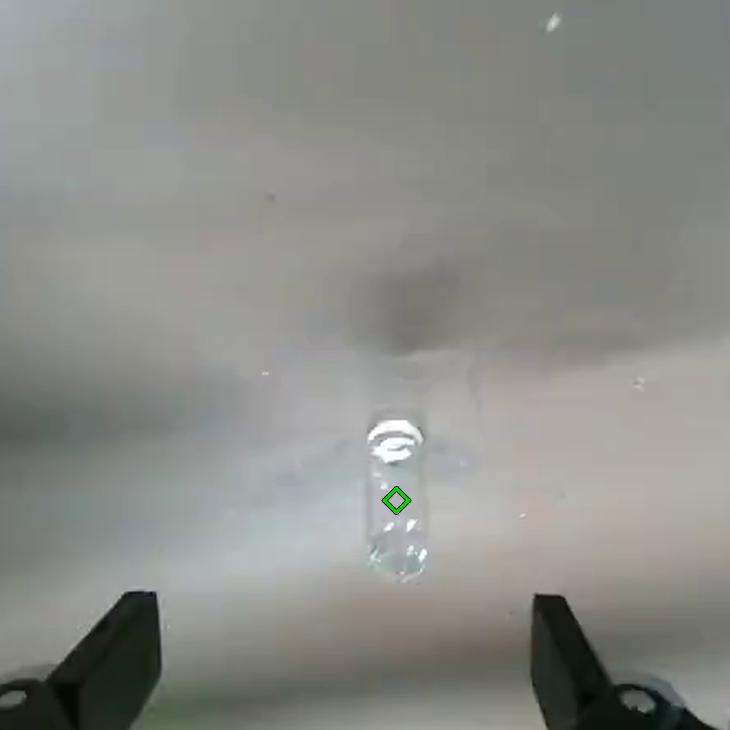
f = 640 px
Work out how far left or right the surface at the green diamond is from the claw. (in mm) Right: 12 mm
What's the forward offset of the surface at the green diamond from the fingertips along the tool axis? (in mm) 169 mm
